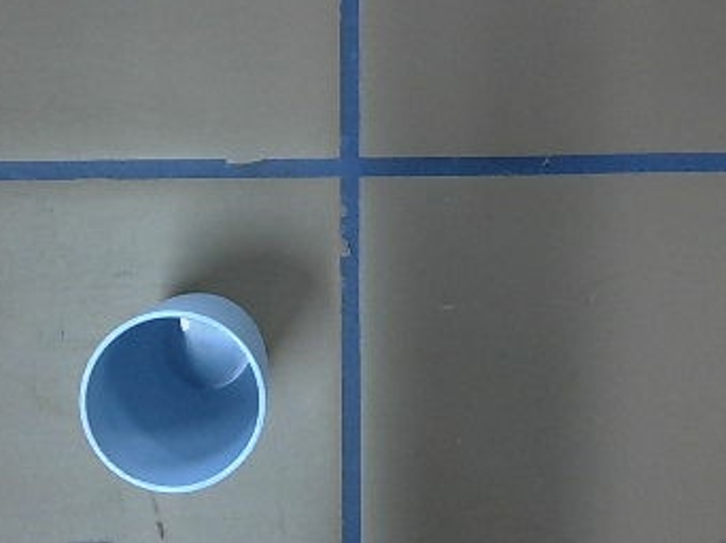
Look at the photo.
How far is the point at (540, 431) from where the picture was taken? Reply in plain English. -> Close to 53.2 cm.
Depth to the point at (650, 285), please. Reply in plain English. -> The point at (650, 285) sits about 52.0 cm away.
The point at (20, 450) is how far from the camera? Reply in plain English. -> It's 52.9 cm away.
